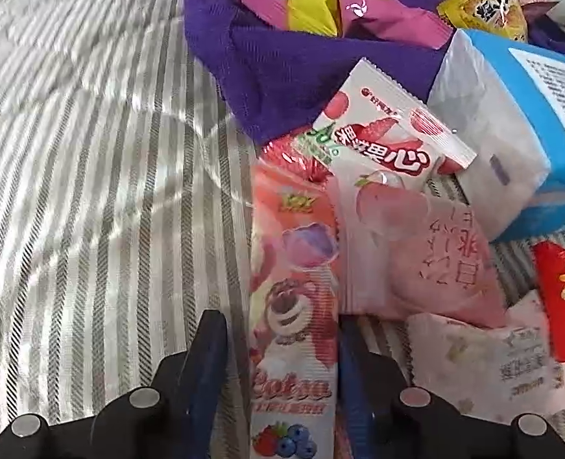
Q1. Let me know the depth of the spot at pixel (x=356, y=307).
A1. 0.118 m

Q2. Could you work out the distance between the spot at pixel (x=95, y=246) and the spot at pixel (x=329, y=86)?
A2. 0.122 m

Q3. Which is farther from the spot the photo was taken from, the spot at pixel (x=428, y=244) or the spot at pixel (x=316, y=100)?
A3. the spot at pixel (x=316, y=100)

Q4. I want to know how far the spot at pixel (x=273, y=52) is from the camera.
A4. 0.161 m

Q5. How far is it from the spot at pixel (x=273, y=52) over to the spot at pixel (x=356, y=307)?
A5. 0.113 m

